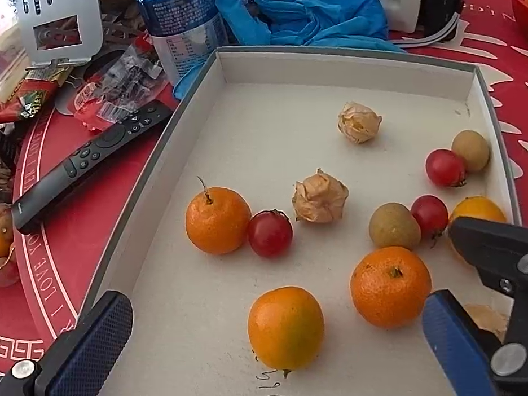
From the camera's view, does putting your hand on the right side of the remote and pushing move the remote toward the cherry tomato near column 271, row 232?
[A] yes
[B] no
[B] no
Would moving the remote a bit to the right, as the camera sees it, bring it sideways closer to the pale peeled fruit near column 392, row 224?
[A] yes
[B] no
[A] yes
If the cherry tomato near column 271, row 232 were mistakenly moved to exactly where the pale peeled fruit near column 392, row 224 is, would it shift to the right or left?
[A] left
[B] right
[B] right
